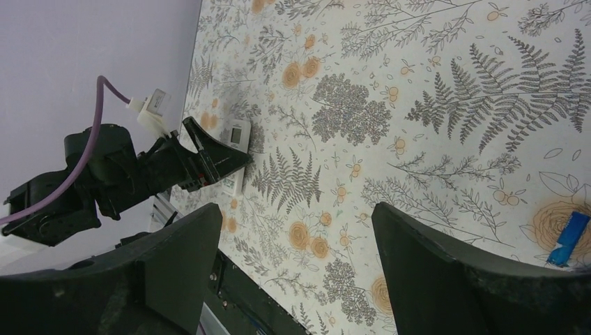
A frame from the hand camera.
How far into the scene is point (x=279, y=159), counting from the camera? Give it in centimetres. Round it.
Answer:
roughly 47 centimetres
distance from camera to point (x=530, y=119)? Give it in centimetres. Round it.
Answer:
roughly 24 centimetres
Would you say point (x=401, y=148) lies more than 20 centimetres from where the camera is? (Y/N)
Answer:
Y
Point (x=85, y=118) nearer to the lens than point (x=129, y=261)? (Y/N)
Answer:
N
